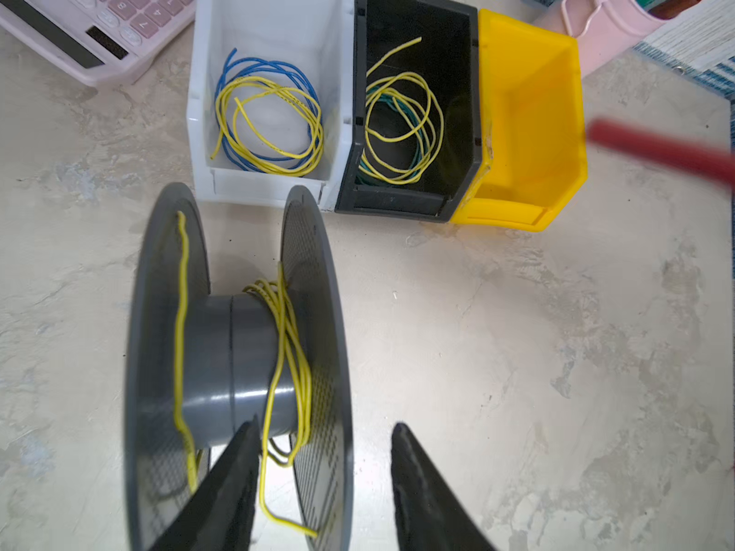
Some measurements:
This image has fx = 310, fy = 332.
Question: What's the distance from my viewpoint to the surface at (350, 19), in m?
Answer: 0.249 m

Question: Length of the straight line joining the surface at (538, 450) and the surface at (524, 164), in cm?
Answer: 31.1 cm

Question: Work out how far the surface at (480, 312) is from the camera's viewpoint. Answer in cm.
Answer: 37.3 cm

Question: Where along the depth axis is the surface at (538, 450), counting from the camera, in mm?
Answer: 390 mm

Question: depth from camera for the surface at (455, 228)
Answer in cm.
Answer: 36.9 cm

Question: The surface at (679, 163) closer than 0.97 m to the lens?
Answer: yes

